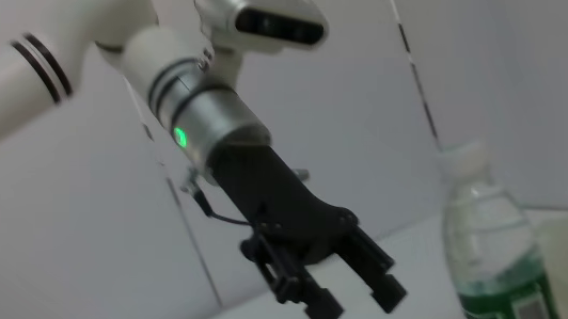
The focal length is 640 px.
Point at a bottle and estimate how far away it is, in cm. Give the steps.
Position in the image: (504, 299)
Opposite edges: (453, 283), (543, 257)
Apparent span = √((543 - 453)² + (283 - 257)²) = 94 px
Real span ≈ 6.0 cm
Distance from the camera = focal length × real span / apparent span = 640 × 6.0 / 94 = 40.9 cm
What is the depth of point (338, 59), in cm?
97.2
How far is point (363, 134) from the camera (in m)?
1.001
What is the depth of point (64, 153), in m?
0.884
